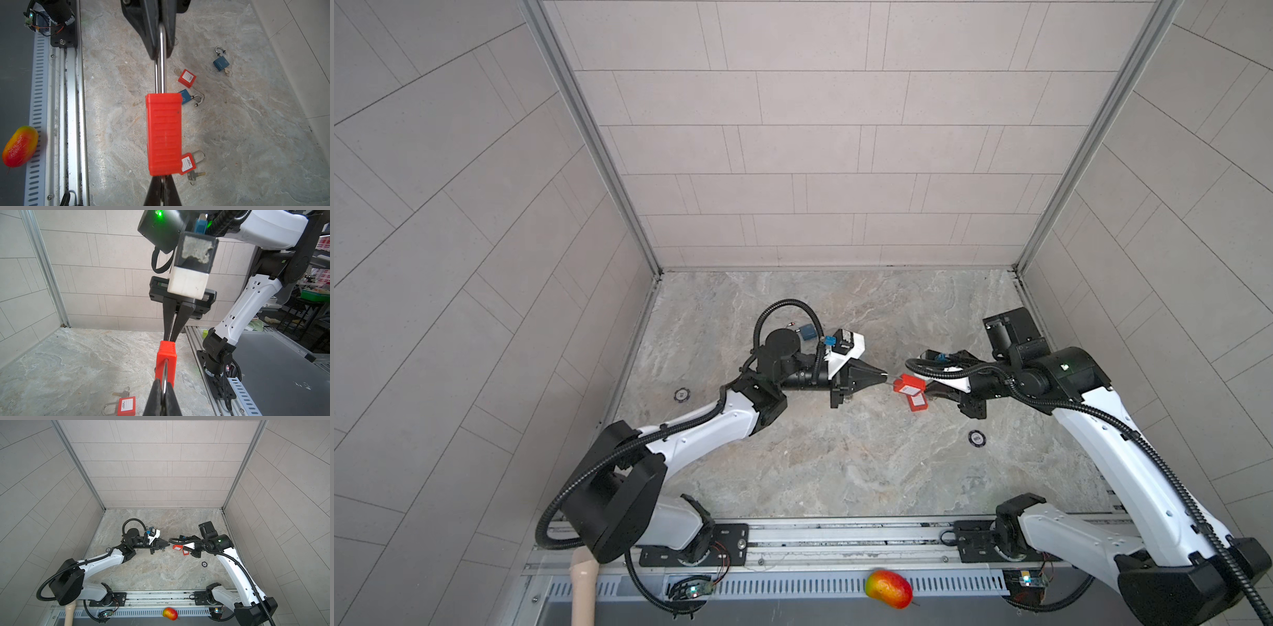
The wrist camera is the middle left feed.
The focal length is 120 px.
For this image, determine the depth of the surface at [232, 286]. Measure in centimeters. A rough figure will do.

Estimated at 63 cm.

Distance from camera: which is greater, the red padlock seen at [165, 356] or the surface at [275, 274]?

The surface at [275, 274] is further.

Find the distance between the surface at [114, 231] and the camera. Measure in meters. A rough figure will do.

It's roughly 0.52 m from the lens.

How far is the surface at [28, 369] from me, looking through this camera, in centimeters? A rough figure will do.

About 42 cm.

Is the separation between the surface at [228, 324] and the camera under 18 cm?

No.

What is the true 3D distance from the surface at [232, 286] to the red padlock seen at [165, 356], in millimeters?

Around 676 mm.

